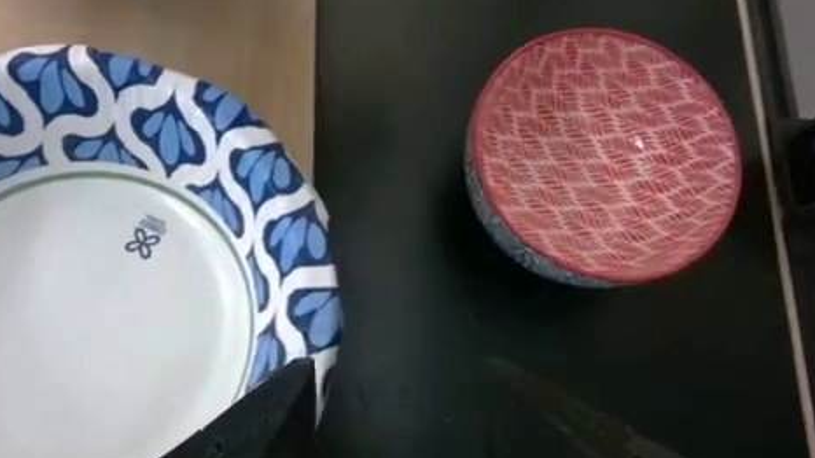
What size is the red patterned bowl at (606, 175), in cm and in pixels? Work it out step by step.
True size ≈ 12.2 cm
Edges: (466, 158), (738, 158)
Apparent size = 738 - 466 = 272 px
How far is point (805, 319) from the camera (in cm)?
29.5
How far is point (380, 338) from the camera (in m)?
0.279
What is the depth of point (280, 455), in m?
0.073
